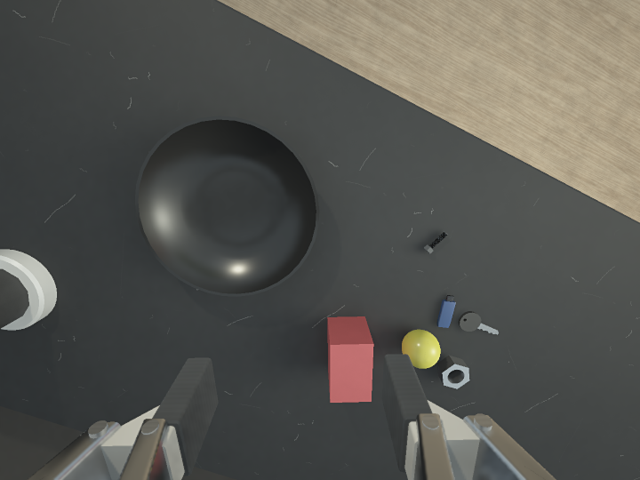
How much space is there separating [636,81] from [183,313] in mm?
1741

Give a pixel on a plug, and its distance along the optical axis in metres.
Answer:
(446, 312), 0.363 metres

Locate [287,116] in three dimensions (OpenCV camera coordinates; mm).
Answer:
(-32, -122, 305)

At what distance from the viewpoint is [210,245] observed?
1.092 ft

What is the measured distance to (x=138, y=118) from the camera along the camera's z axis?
0.30 m

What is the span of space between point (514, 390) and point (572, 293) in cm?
14.6

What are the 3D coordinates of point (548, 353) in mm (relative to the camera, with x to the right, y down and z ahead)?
(289, 143, 387)

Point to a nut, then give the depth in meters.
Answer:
(455, 376), 0.387 meters

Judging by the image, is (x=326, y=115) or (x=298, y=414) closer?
(x=326, y=115)

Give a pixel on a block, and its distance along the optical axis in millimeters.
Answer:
(349, 359), 320 millimeters

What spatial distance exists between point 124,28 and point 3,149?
175mm

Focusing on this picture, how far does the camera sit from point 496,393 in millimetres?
403

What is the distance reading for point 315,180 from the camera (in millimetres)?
323

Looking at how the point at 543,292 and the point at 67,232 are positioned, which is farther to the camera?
the point at 543,292

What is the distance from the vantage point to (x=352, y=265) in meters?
0.35

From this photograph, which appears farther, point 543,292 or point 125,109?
point 543,292

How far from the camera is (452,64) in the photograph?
3.766 ft

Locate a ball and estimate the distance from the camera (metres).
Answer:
(421, 348), 0.337 metres

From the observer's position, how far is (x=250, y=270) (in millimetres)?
331

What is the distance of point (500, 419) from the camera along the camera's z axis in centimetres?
41.5

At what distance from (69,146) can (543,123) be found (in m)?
1.50

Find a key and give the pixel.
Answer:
(474, 323)

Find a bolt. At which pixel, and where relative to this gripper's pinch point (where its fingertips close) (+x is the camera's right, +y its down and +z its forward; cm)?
[435,243], offset (13.5, -5.2, 21.5)
